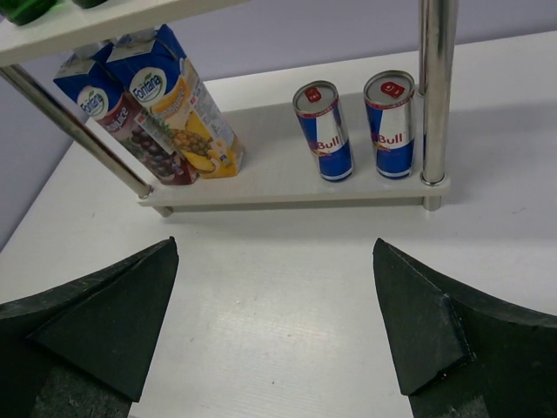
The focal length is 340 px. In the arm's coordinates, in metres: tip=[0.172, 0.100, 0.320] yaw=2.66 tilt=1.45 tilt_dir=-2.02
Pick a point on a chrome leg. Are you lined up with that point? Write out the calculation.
Chrome leg: at (14, 74)
Spot straight below the gripper: (369, 362)
Gap right in the image ≈ -0.326 m
Gap up in the image ≈ 0.272 m
Image right, in the arm's axes = (cos(yaw), sin(yaw)) = (cos(2.66), sin(2.66)) = (-0.886, 0.463)
Image up, in the arm's axes = (-sin(yaw), cos(yaw)) = (-0.463, -0.886)
Move = gap right * image right + gap up * image up = -0.326 * (-0.886, 0.463) + 0.272 * (-0.463, -0.886) = (0.163, -0.392) m
Goal = tip + move = (0.172, 0.100) + (0.163, -0.392) = (0.335, -0.292) m
Distance to move = sqrt(0.163^2 + (-0.392)^2) = 0.425 m
Lined up (within 0.02 m)? 0.425 >= 0.02, so no
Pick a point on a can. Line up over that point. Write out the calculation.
Can: at (316, 100)
Spot straight below the gripper: (369, 362)
Gap right in the image ≈ -0.002 m
Gap up in the image ≈ 0.239 m
Image right, in the arm's axes = (cos(yaw), sin(yaw)) = (cos(2.66), sin(2.66)) = (-0.886, 0.463)
Image up, in the arm's axes = (-sin(yaw), cos(yaw)) = (-0.463, -0.886)
Move = gap right * image right + gap up * image up = -0.002 * (-0.886, 0.463) + 0.239 * (-0.463, -0.886) = (-0.109, -0.213) m
Goal = tip + move = (0.172, 0.100) + (-0.109, -0.213) = (0.063, -0.113) m
Distance to move = sqrt((-0.109)^2 + (-0.213)^2) = 0.239 m
Lined up before the move (within 0.02 m)? 0.239 >= 0.02, so no
